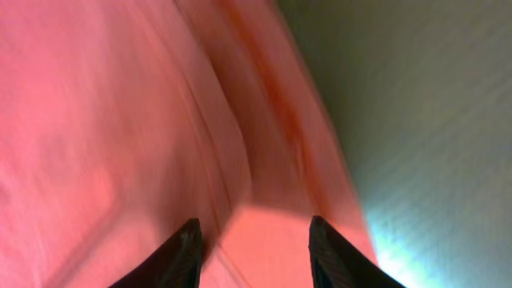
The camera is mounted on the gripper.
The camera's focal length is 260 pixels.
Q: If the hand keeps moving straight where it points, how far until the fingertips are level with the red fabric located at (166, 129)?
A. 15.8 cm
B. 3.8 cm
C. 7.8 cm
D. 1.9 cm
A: B. 3.8 cm
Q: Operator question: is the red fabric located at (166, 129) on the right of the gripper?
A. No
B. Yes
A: A. No
